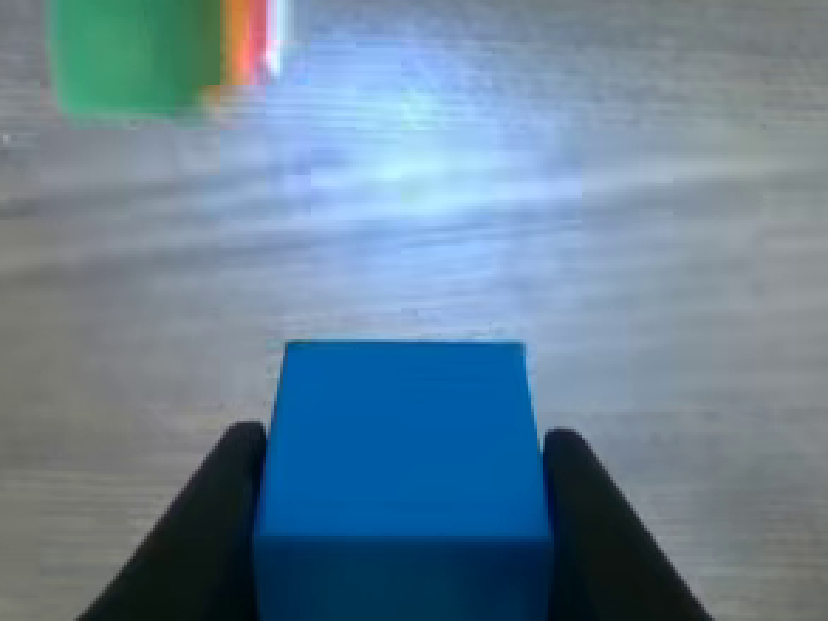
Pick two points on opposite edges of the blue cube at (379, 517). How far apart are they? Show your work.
Real size ≈ 2.5 cm
Edges: (258, 517), (546, 517)
Size in the image = 546 - 258 = 288 px
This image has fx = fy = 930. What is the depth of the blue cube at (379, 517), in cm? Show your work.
Depth = focal length * real size / size in the image = 930 * 2.5 / 288 = 8.1 cm
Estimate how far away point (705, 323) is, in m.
0.292
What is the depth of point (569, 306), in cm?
29.2
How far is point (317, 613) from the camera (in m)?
0.067
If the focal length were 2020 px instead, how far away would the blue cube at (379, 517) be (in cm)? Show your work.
Depth = focal length * real size / size in the image = 2020 * 2.5 / 288 = 17.5 cm
